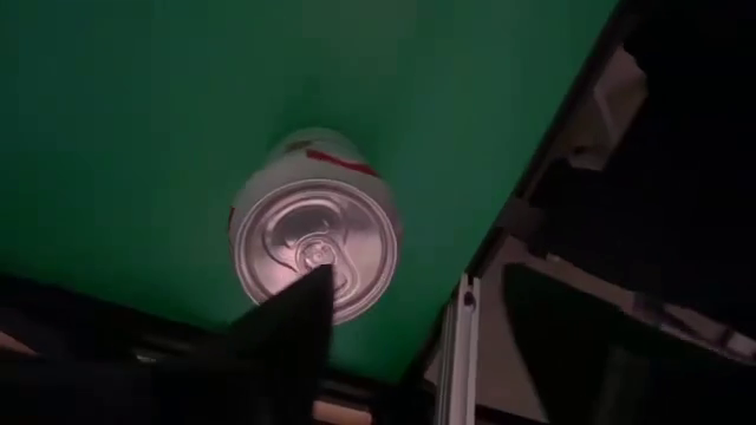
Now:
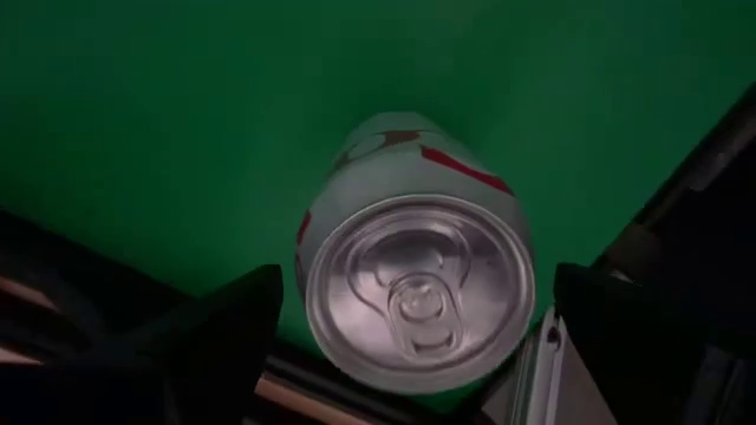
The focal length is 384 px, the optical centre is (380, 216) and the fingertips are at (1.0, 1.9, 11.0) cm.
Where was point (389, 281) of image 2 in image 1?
[294, 244]
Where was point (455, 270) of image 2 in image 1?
[339, 232]
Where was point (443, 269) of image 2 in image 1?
[330, 232]
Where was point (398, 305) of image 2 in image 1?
[303, 260]
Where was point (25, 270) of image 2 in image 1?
out of view
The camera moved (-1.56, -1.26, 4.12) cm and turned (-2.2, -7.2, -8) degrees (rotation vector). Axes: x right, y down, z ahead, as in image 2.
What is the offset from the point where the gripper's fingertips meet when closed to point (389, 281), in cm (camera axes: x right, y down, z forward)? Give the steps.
In image 1: (294, 244)
Lens distortion: small
With the camera's turn undone = (294, 244) rotated by (2.2, 7.2, 8) degrees = (342, 220)
Parallax in y = 220 - 281 = -61 px
Pixels from centre = 220 - 216 = 4 px
Depth = (focal length × move down - pixels from centre × move ahead) / parallax = (384 × (-1.26) - 4 × 4.12) / (-61) = (-483.84 - 16.48) / (-61) = -500.32 / (-61) = 8.2 cm
Right of the camera = (x - centre x) × depth / focal length = (389 - 380) × 8.2 / 384 = 0.2 cm
Down from the camera = (y - centre y) × depth / focal length = (281 - 216) × 8.2 / 384 = 1.4 cm
Offset = (right, down, depth) - fingertips = (0.2, 1.4, 8.2) - (1.0, 1.9, 11.0) = (-0.8, -0.5, -2.8) cm
Between the fingers? maybe
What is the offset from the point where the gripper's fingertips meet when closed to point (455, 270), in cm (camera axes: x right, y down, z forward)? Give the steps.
In image 1: (339, 232)
Lens distortion: small
With the camera's turn undone = (339, 232) rotated by (2.2, 7.2, 8) degrees = (386, 215)
Parallax in x = 386 - 455 = -69 px
Pixels from centre = 386 - 380 = 6 px
Depth = (focal length × move right - pixels from centre × move ahead) / parallax = (384 × (-1.56) - 6 × 4.12) / (-69) = (-599.04 - 24.72) / (-69) = -623.76 / (-69) = 9.0 cm
Right of the camera = (x - centre x) × depth / focal length = (455 - 380) × 9.0 / 384 = 1.8 cm
Down from the camera = (y - centre y) × depth / focal length = (270 - 216) × 9.0 / 384 = 1.3 cm
Offset = (right, down, depth) - fingertips = (1.8, 1.3, 9.0) - (1.0, 1.9, 11.0) = (0.8, -0.6, -2.0) cm
Between the fingers? maybe
